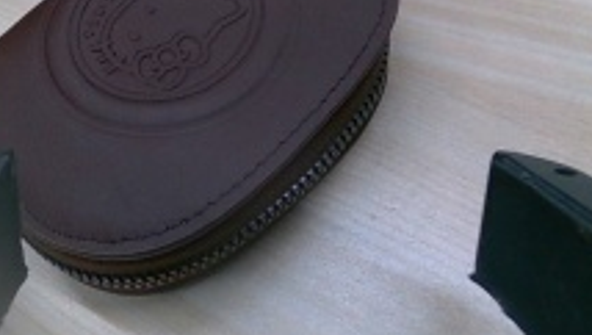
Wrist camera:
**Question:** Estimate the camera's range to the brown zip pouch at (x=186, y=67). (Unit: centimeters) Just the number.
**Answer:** 14

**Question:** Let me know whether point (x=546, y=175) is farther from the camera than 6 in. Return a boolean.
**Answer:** False

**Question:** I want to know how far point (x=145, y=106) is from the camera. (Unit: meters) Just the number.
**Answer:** 0.13

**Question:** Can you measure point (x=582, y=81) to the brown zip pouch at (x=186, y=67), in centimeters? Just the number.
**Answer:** 10

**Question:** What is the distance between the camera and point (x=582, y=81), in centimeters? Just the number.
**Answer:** 16

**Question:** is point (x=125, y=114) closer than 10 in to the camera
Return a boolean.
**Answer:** True

